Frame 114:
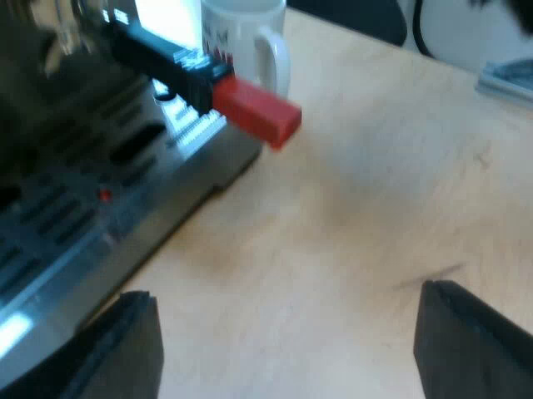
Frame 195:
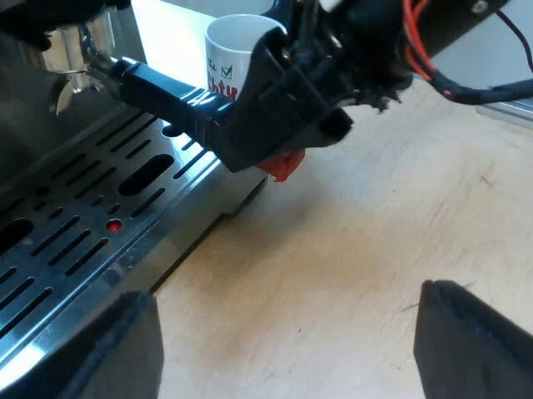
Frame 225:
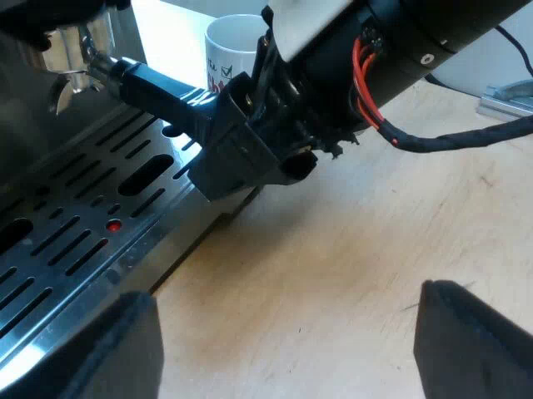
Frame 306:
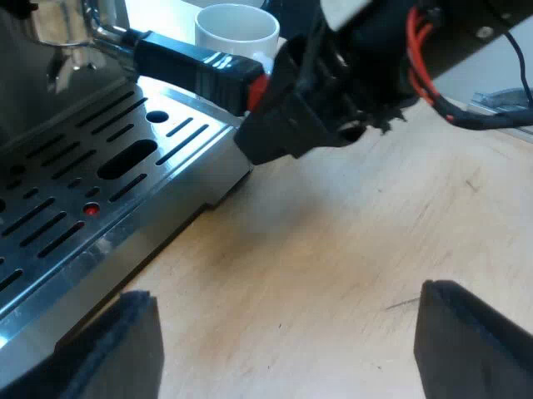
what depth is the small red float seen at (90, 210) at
0.345 m
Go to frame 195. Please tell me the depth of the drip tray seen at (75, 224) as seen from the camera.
0.356 m
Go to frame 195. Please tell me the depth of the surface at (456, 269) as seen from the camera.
0.417 m
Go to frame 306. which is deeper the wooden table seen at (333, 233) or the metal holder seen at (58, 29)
The wooden table
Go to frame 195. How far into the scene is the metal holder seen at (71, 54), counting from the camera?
0.306 m
